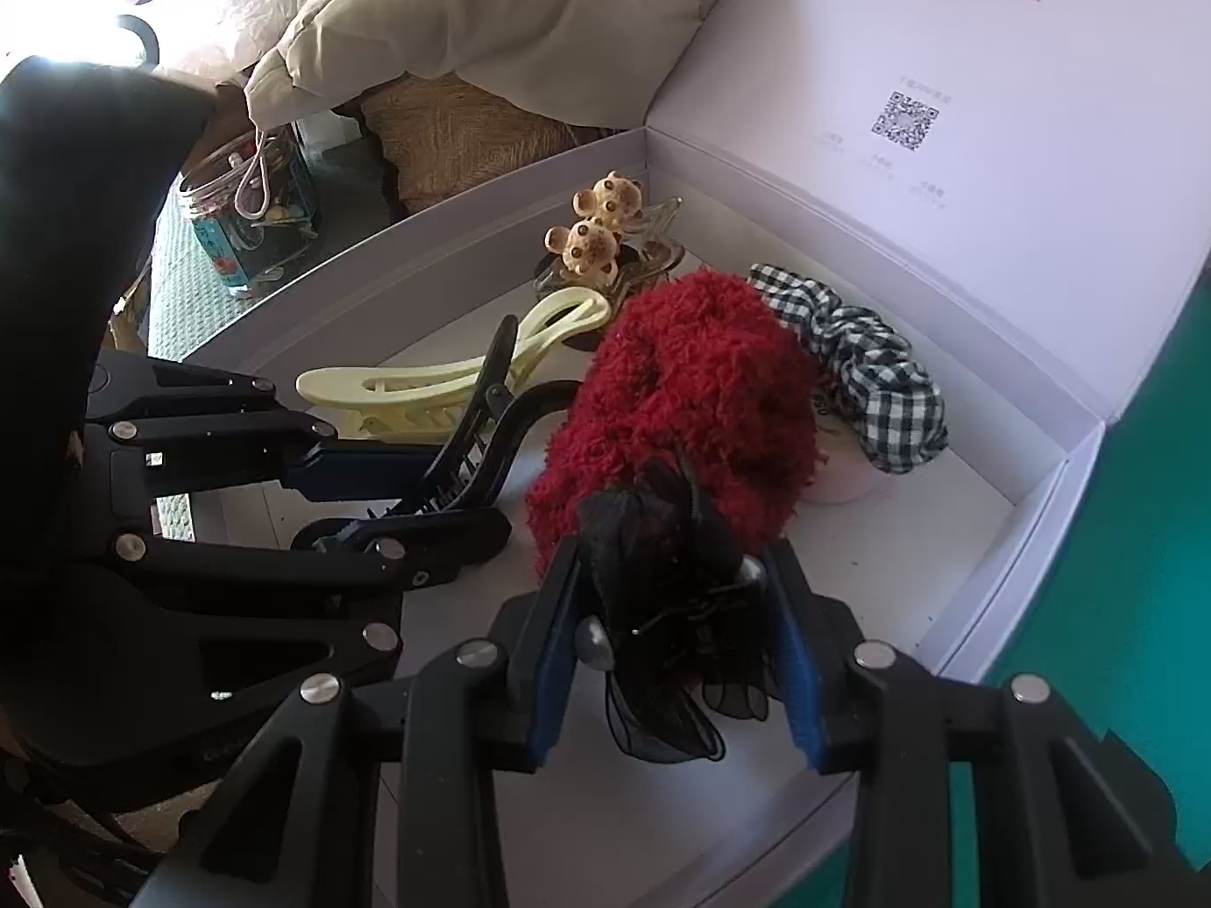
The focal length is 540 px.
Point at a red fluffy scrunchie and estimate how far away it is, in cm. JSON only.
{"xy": [697, 370], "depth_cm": 12.8}
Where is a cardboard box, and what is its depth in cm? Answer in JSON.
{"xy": [970, 93], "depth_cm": 13.8}
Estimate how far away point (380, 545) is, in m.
0.108
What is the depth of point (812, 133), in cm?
17.4
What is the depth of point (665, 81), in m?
0.211
